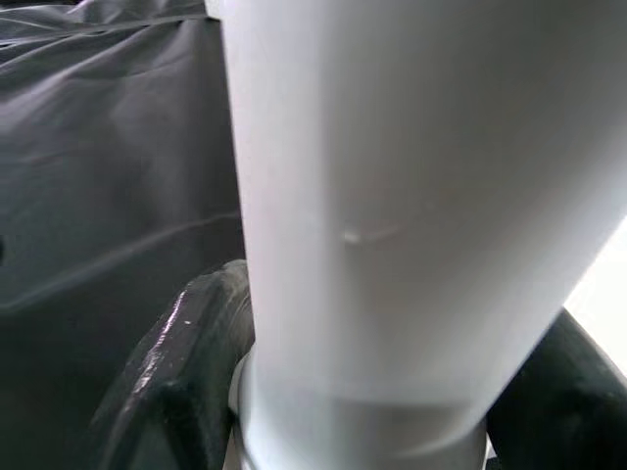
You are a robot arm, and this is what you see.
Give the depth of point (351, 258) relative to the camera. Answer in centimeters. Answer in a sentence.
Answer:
The estimated depth of point (351, 258) from the camera is 5.1 centimeters.
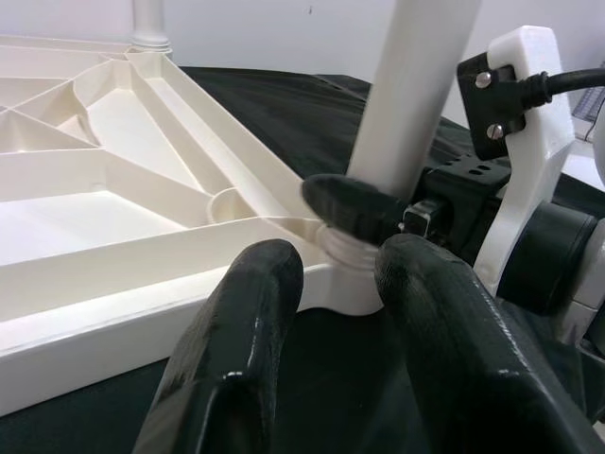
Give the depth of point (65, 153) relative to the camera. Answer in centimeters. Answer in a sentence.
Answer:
The estimated depth of point (65, 153) from the camera is 22.3 centimeters.
